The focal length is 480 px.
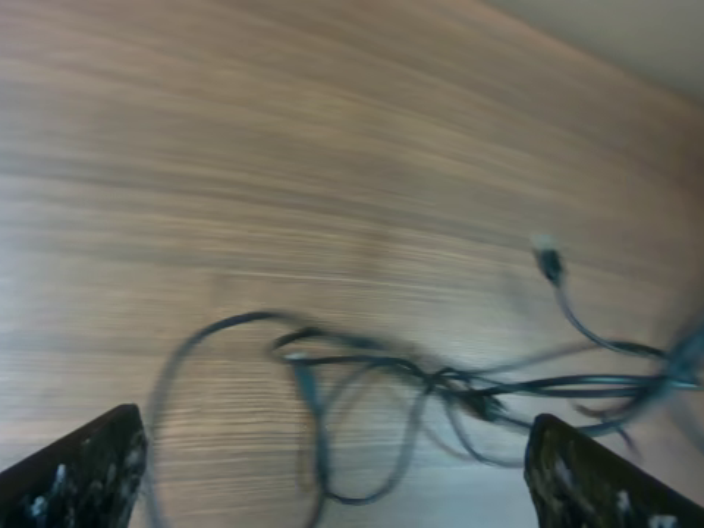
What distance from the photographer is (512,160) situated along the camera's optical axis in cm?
41.8

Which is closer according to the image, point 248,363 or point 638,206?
point 248,363

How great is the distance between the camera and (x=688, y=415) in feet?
1.54

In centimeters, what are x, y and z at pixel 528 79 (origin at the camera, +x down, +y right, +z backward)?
(-17.3, 16.5, -44.8)

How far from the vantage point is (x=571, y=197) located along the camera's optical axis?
17.54 inches

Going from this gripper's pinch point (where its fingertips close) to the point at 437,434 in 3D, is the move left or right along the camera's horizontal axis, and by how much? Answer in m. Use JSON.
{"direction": "right", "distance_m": 0.063}

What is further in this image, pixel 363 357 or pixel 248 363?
pixel 363 357

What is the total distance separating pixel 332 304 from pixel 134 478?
0.23 m

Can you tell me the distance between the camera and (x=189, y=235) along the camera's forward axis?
0.28 metres

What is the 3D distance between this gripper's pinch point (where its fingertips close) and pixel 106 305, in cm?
20.7

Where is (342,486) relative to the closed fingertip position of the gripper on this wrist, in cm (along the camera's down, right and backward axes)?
(10.6, -0.3, -20.2)

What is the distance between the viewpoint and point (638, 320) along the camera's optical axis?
0.46 m

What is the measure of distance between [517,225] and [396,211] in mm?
120

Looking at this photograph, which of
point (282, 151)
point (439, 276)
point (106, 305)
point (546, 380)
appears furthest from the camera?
point (546, 380)

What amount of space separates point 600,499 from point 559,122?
45.1cm

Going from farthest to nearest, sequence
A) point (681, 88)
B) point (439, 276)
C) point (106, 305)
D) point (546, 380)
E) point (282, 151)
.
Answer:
1. point (681, 88)
2. point (546, 380)
3. point (439, 276)
4. point (282, 151)
5. point (106, 305)

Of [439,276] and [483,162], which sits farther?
[483,162]

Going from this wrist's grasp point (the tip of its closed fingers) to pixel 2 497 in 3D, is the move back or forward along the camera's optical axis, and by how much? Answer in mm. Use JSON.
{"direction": "back", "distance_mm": 37}

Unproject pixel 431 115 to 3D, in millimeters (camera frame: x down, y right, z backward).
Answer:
(-120, 64, -385)

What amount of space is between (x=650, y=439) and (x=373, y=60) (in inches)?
16.32

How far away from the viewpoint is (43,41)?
10.38 inches

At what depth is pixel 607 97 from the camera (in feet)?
1.64

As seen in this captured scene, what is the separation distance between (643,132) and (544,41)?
0.15 meters

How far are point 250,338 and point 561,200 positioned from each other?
0.31m

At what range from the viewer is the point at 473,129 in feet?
1.32

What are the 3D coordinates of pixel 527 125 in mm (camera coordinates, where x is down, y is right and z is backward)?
(-126, 159, -435)

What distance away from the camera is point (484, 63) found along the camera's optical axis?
425 millimetres
